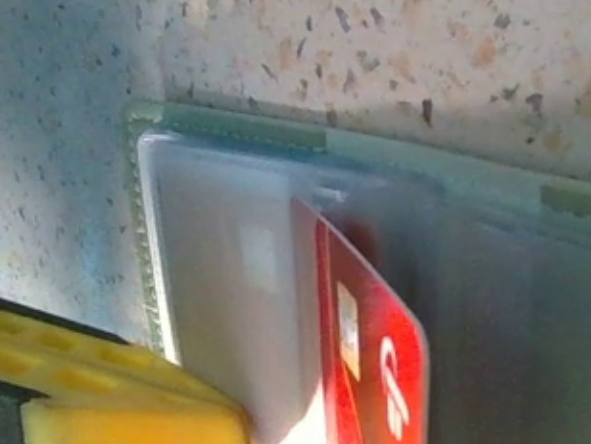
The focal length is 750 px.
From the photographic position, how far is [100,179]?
192mm

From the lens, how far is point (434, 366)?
0.110m

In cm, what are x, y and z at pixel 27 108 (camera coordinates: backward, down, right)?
(-21.8, -2.9, -7.0)

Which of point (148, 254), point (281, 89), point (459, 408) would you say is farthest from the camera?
point (148, 254)

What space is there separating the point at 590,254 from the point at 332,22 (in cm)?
5.3

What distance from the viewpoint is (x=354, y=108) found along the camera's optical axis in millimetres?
116

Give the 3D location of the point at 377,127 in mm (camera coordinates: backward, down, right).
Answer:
(-113, -14, 12)

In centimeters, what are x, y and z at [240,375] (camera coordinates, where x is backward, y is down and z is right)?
(-15.0, 3.1, -1.1)

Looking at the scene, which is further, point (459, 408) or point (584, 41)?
point (459, 408)

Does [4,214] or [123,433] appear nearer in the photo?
[123,433]

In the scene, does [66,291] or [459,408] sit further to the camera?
[66,291]

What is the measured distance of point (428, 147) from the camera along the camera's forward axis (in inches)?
4.16

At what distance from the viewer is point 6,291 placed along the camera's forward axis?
27.5 centimetres

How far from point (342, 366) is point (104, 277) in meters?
0.111

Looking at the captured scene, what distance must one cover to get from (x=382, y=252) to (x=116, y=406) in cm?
5.0

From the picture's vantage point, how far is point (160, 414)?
4.93 inches

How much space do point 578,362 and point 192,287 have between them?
0.285ft

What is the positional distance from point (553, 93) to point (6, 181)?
0.643ft

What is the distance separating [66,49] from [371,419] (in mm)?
128

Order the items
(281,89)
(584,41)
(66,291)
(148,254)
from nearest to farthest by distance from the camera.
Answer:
(584,41), (281,89), (148,254), (66,291)

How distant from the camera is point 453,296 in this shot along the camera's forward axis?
103 millimetres

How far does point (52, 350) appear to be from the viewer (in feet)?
0.465

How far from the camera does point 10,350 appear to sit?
0.133 meters
